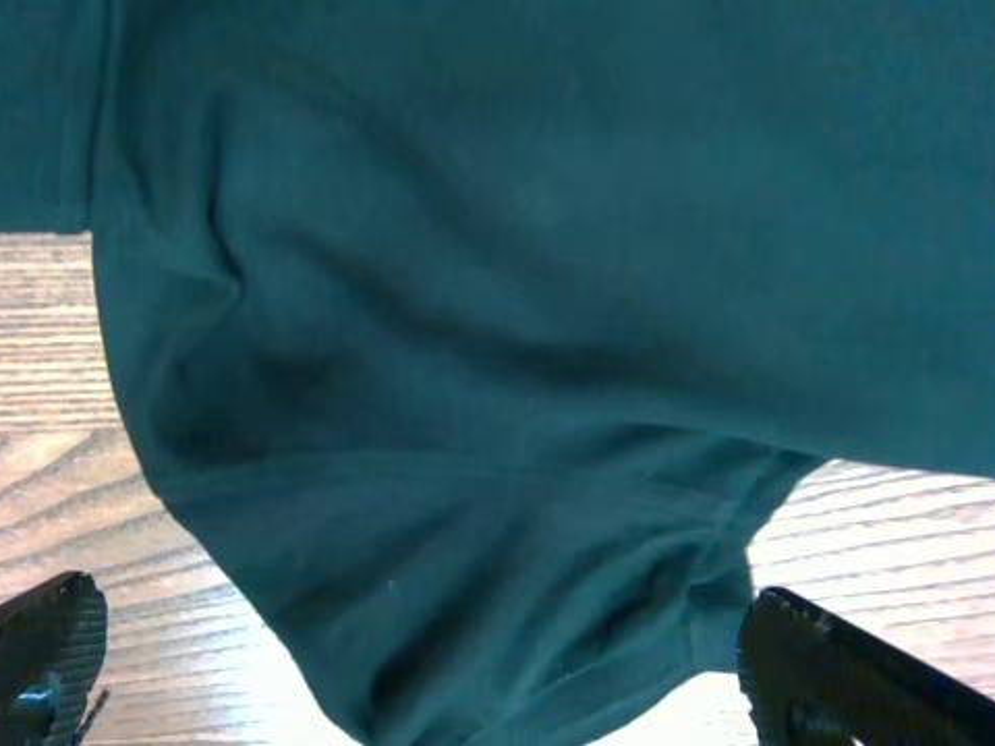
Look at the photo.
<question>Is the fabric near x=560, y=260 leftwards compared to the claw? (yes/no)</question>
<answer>no</answer>
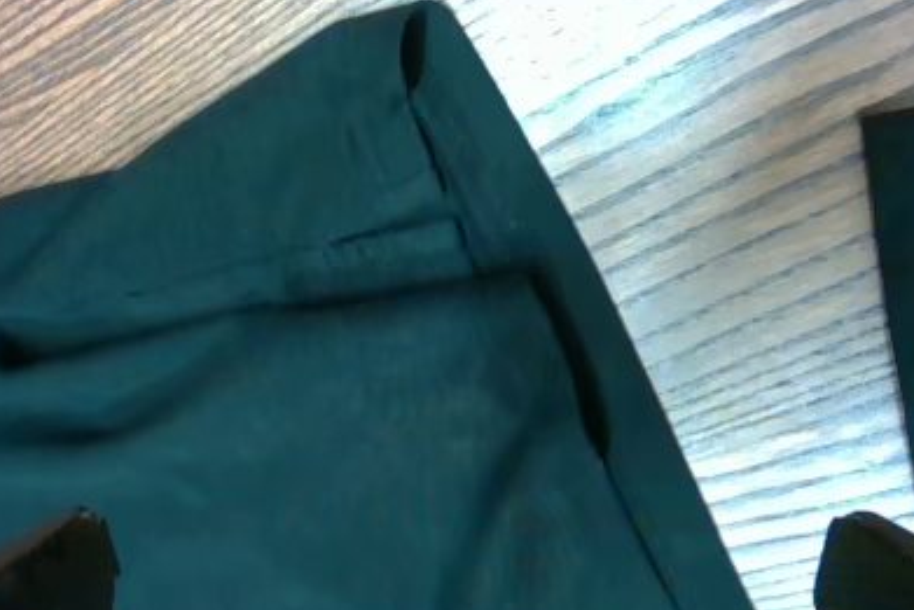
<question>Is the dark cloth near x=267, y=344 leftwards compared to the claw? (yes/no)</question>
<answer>yes</answer>
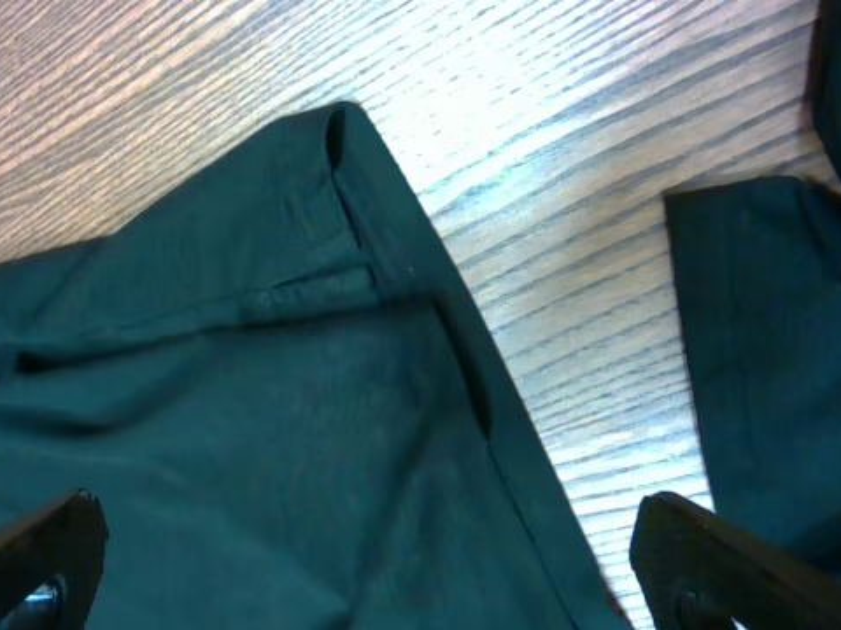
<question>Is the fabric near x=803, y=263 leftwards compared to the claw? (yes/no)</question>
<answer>no</answer>
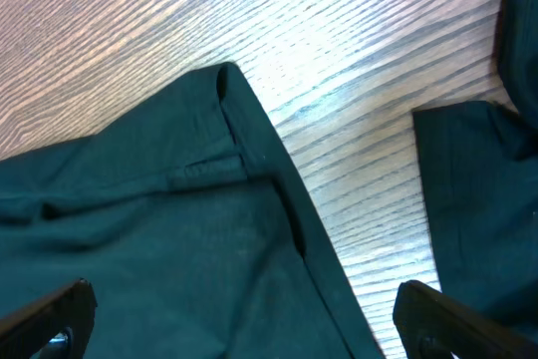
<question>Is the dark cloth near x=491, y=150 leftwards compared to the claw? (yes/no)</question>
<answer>no</answer>
